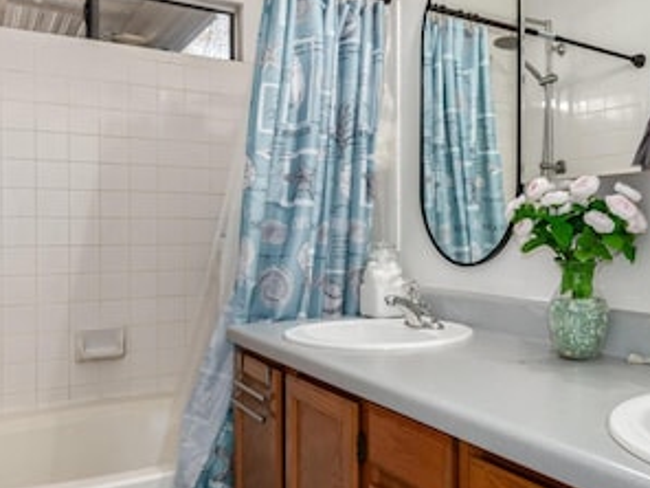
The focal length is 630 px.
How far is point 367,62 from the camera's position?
2168mm

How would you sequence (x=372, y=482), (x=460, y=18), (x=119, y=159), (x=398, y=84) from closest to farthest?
(x=372, y=482), (x=460, y=18), (x=398, y=84), (x=119, y=159)

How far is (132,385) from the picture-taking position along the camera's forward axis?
290 cm

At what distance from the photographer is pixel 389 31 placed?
2.22 meters

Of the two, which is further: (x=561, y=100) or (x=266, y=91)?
(x=266, y=91)

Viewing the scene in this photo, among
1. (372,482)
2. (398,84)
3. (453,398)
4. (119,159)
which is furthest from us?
(119,159)

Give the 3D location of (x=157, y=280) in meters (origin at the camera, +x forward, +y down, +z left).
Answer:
(2.93, 0.16, 0.70)

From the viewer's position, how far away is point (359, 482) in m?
1.31

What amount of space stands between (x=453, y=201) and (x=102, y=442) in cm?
177

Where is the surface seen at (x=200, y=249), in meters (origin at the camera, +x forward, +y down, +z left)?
(2.99, 0.02, 0.53)

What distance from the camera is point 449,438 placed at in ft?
3.37

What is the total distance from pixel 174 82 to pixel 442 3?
56.6 inches

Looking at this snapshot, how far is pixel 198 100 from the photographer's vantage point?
2992mm

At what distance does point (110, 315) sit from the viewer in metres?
2.85

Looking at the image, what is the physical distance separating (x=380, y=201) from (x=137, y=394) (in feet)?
4.63

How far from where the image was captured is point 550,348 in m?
1.40

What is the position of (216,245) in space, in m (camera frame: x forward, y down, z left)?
(2.17, 0.00, 0.34)

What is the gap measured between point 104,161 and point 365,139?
48.9 inches

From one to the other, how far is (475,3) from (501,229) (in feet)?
2.22

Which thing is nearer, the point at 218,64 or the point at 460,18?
the point at 460,18

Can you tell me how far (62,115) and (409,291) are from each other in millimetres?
1688

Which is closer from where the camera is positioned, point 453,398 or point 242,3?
point 453,398

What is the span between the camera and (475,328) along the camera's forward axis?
1.74 m
